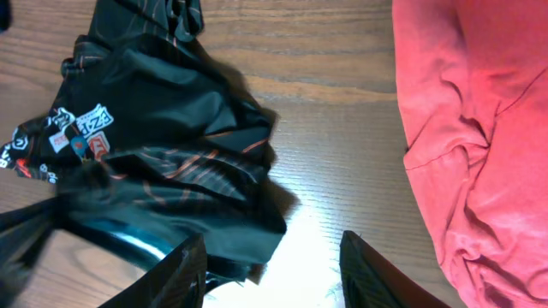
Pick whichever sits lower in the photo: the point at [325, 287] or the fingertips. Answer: the point at [325, 287]
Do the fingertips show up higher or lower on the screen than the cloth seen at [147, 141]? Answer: lower
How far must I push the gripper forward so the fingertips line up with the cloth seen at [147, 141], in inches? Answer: about 6.7 in
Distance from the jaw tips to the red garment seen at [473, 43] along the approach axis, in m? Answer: about 0.166 m
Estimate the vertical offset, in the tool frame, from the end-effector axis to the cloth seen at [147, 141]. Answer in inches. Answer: down: 1.1 in
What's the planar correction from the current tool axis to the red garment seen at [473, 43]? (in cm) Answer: right: 16.0 cm; up: 6.0 cm
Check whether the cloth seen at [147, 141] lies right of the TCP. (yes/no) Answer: no
